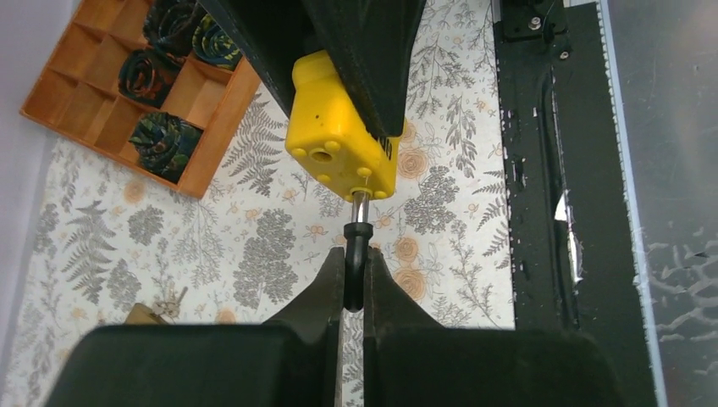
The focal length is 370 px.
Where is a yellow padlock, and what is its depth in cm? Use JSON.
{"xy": [350, 161], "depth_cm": 11.6}
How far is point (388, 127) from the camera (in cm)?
12.0
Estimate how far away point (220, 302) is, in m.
0.472
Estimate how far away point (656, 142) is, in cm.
38.8
